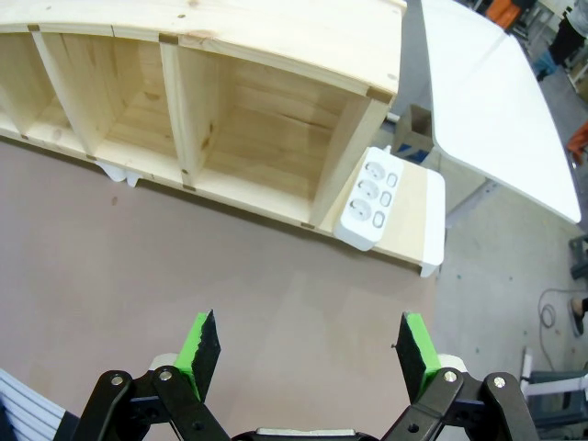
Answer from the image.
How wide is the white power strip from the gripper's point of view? 0.069 metres
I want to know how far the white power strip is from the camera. 0.483 metres
